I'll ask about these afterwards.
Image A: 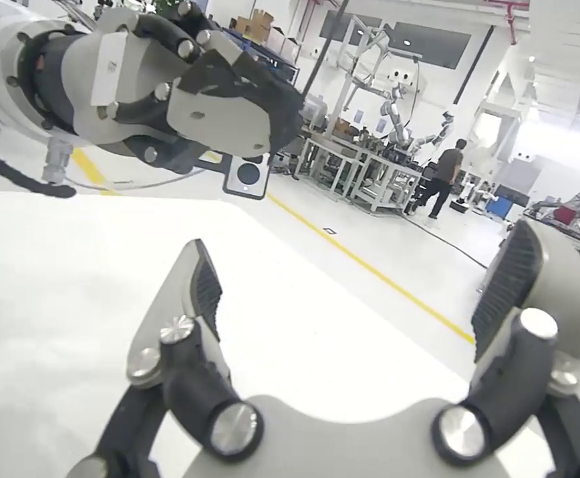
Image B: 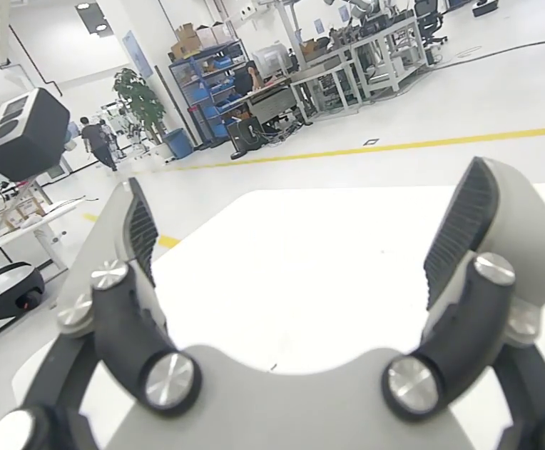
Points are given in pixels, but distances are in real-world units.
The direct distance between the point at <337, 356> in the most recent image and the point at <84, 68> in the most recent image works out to 807.9 cm.
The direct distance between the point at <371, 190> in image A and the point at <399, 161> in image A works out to 60.8 cm.
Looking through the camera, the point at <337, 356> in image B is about 36.3 cm away.
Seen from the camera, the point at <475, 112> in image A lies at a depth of 572.7 cm.
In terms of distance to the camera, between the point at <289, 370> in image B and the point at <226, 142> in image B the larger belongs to the point at <226, 142> in image B.
